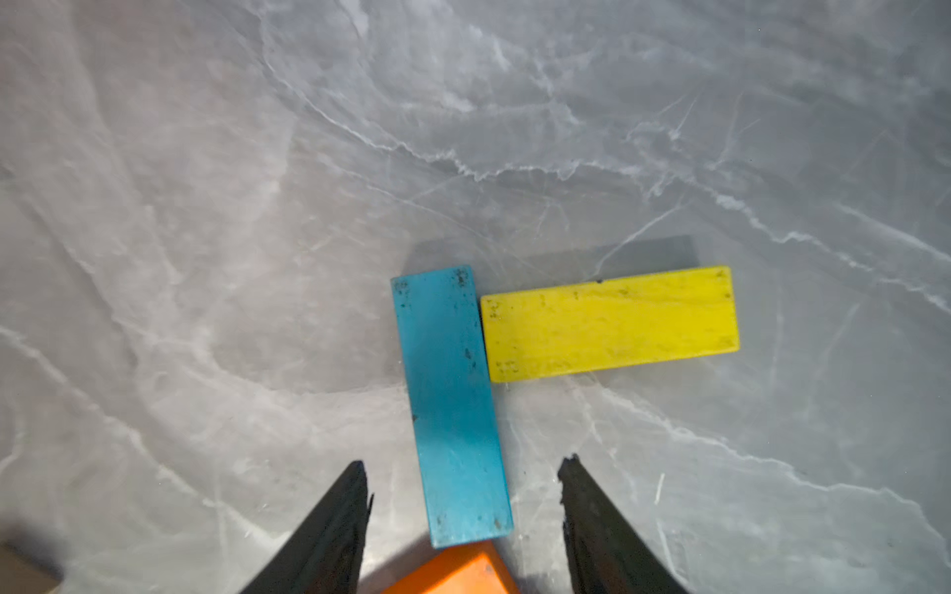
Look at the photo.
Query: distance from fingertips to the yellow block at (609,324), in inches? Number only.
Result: 2.7
